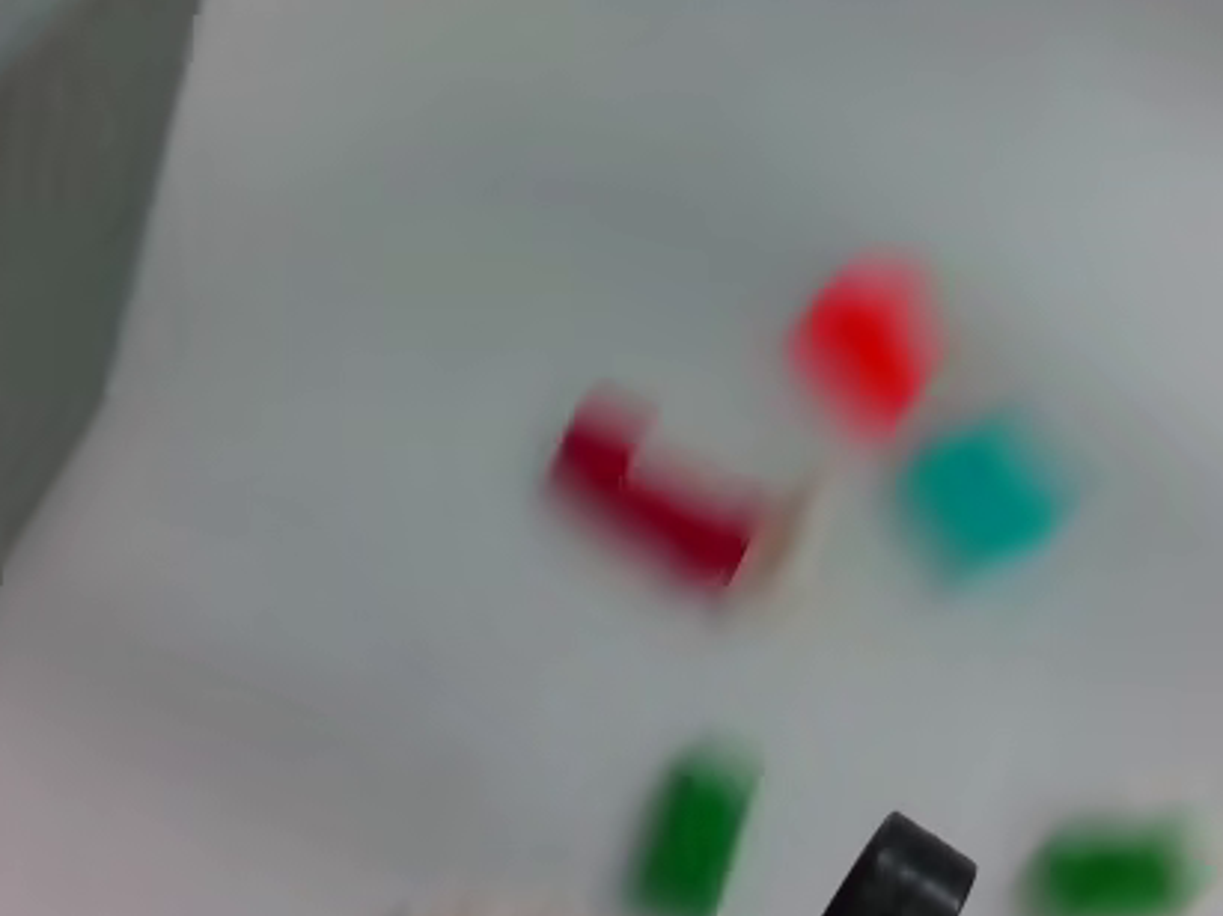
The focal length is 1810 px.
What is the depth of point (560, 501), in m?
0.388
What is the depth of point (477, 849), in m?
0.330
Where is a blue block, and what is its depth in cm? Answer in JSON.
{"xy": [980, 489], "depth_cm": 42.5}
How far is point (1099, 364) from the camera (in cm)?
46.9
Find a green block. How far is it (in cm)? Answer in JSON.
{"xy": [703, 801], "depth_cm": 34.3}
